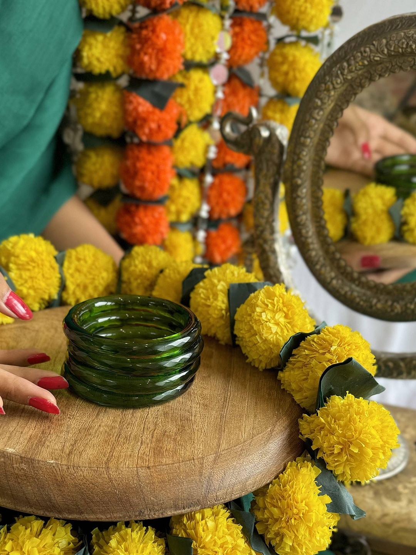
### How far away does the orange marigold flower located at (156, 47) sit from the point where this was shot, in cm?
62.3cm.

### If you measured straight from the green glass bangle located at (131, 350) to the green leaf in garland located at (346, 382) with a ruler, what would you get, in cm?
11.4cm.

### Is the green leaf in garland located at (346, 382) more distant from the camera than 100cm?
No.

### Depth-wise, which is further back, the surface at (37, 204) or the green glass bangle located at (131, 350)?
The surface at (37, 204).

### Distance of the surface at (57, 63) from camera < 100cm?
Yes.

